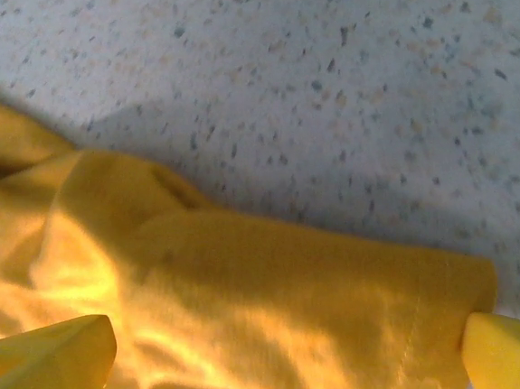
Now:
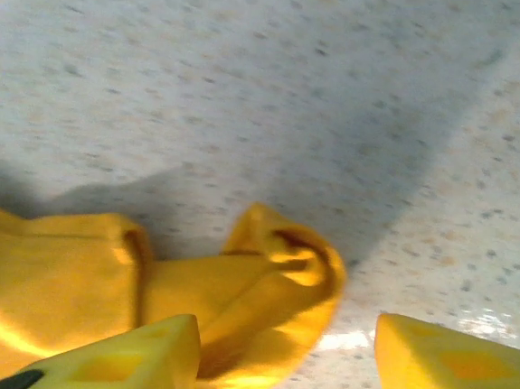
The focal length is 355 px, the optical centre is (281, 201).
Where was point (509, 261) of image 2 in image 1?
out of view
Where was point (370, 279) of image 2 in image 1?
out of view
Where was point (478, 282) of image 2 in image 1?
out of view
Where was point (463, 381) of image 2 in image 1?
on the gripper
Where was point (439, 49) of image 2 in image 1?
out of view
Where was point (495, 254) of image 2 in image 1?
out of view
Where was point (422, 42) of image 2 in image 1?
out of view
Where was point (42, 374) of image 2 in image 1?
on the gripper
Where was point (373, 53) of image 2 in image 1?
out of view
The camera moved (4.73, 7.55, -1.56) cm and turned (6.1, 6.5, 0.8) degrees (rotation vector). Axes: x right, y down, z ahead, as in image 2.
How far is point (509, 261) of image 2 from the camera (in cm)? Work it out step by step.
In image 1: out of view, so can't triangulate
Depth by eye ≈ 10.9 cm
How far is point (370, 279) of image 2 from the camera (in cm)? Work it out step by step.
In image 1: out of view, so can't triangulate
Depth by eye ≈ 12.1 cm
